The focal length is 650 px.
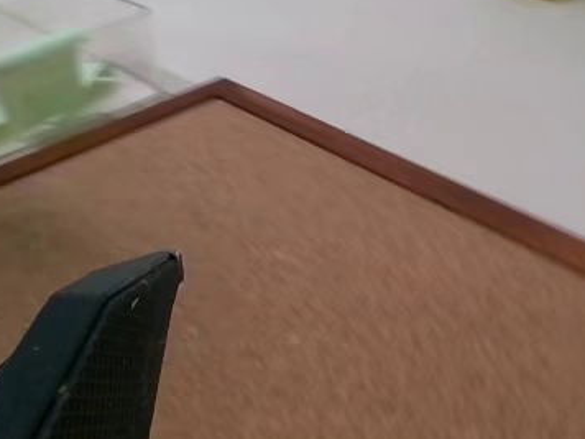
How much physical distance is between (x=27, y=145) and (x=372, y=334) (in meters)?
0.255

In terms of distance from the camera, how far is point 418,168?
0.308 meters

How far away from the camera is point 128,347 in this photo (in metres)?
0.081

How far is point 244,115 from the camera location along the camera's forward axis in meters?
0.372

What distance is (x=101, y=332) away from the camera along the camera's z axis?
0.073 meters

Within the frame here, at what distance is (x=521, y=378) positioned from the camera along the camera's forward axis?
203 millimetres

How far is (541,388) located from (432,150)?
171mm

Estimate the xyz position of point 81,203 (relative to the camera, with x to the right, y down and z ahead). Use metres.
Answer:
(-0.098, -0.008, 0.307)

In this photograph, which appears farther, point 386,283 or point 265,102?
point 265,102

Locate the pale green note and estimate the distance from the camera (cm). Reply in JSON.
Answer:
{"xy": [2, 89], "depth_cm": 37.0}

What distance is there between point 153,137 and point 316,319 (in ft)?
0.565

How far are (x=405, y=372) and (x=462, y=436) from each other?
0.095 feet

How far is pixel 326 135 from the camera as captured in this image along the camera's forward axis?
342 mm

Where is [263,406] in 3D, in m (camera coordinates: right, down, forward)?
(-0.009, 0.058, 0.202)

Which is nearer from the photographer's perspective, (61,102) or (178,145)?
(178,145)

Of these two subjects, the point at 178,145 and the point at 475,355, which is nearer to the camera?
the point at 475,355

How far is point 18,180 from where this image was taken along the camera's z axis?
1.090ft

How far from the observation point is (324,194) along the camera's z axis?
297 millimetres
